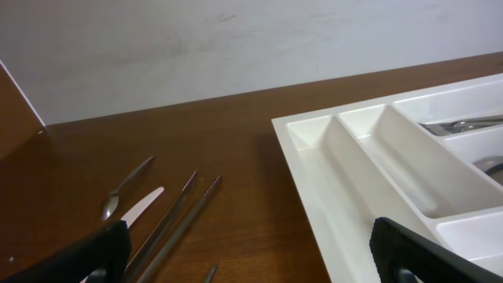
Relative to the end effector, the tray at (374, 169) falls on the right.
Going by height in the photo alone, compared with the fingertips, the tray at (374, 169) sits higher.
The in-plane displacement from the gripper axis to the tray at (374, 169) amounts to 137 mm right and 81 mm down.
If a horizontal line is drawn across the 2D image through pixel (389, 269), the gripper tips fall above it.
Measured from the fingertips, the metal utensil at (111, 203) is 332 mm away.
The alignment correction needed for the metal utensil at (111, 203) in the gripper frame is 199 mm left and 162 mm down.
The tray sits 286 mm from the camera.
